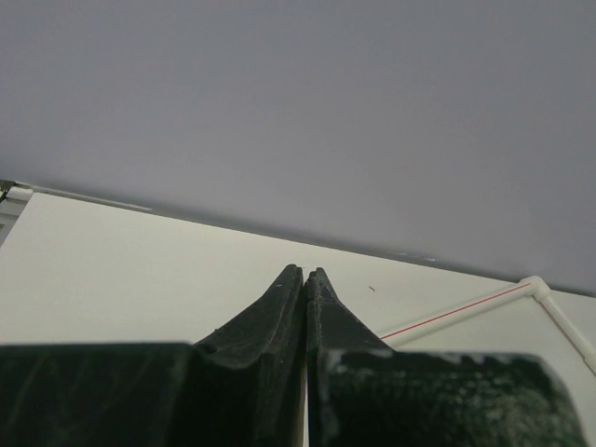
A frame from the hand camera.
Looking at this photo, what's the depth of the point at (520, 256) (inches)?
29.3 inches, roughly.
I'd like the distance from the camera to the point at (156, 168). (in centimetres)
I'd estimate 57.8 centimetres.
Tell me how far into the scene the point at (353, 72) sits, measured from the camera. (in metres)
Estimated at 0.472 metres.
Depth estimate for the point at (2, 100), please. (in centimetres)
That's 50.0 centimetres.
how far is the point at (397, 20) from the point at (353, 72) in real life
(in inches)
2.9 inches
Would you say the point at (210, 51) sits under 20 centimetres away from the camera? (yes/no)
No.
